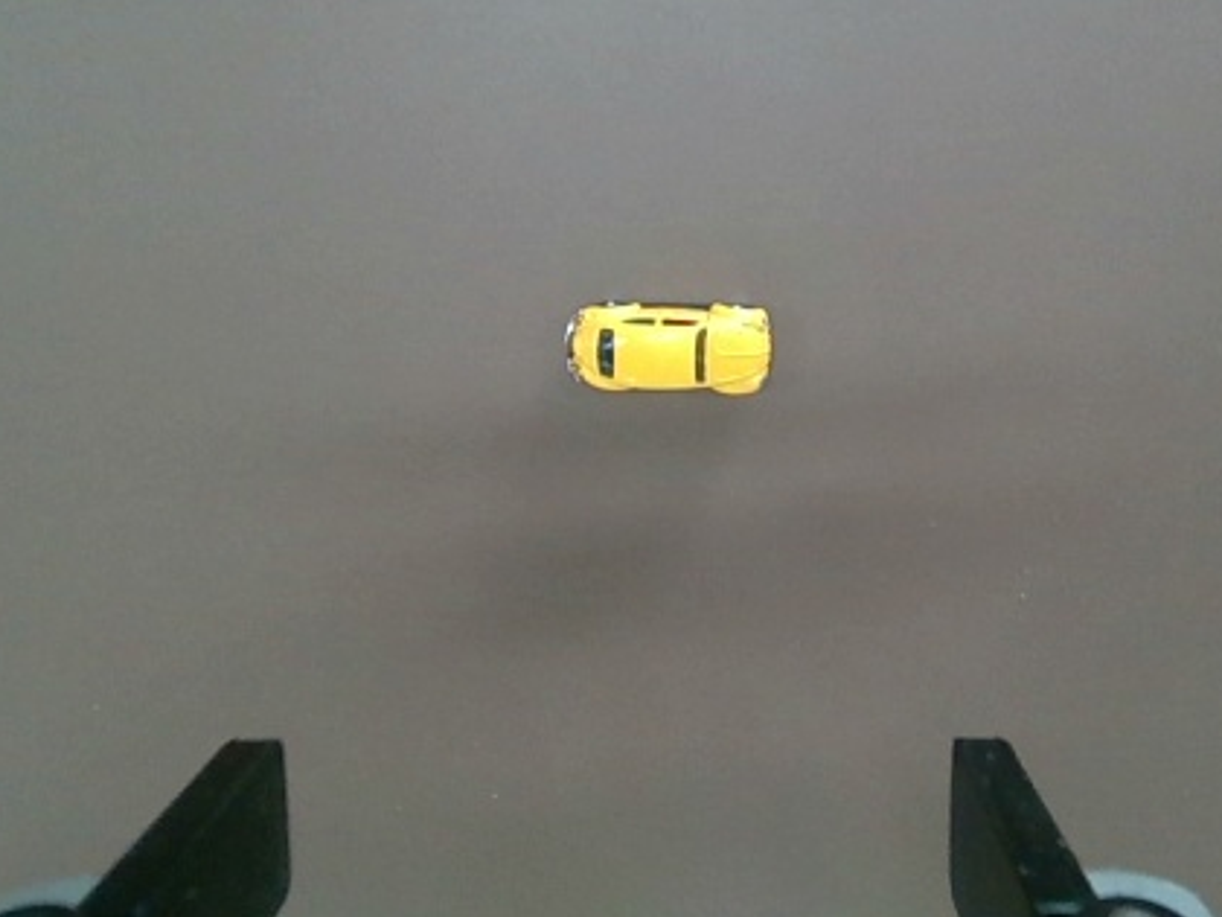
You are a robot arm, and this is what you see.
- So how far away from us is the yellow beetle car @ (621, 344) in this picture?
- That's 594 millimetres.
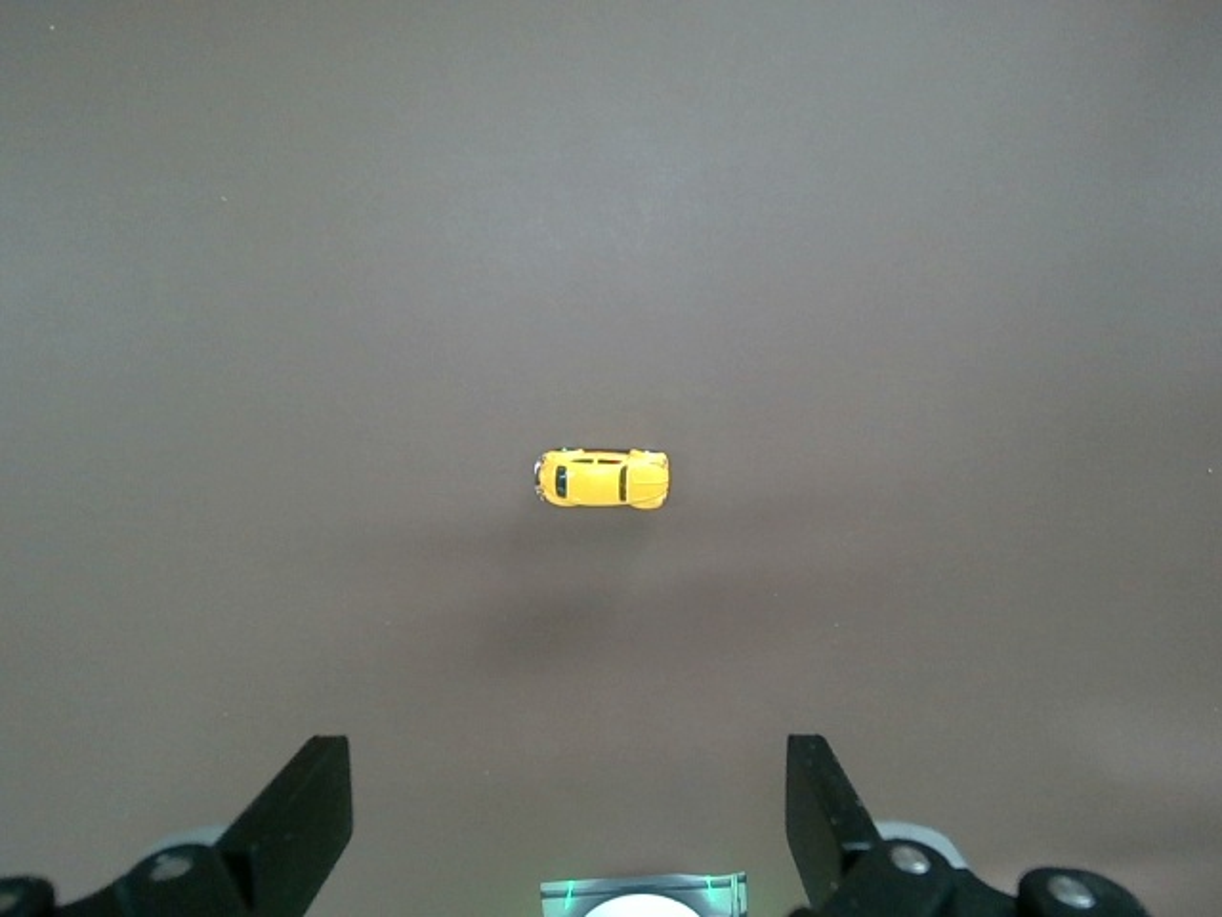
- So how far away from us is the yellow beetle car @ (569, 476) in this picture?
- That's 594 millimetres.
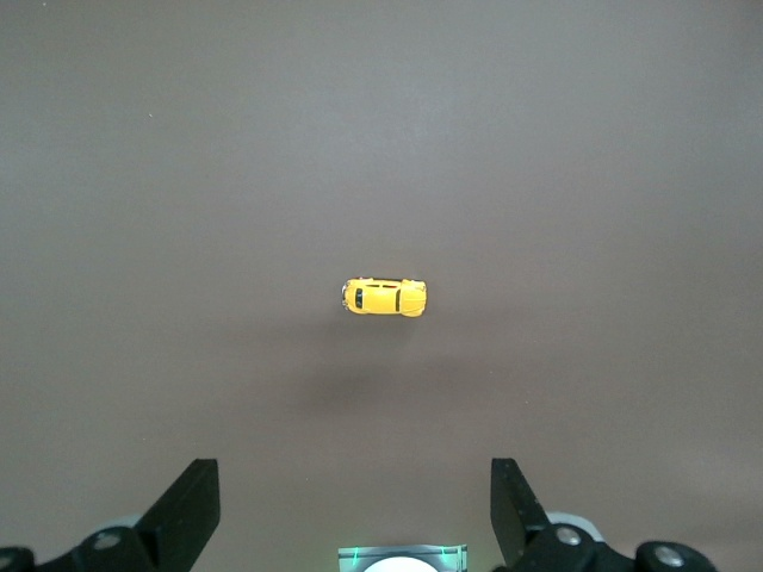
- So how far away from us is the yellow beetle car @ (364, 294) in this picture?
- That's 591 millimetres.
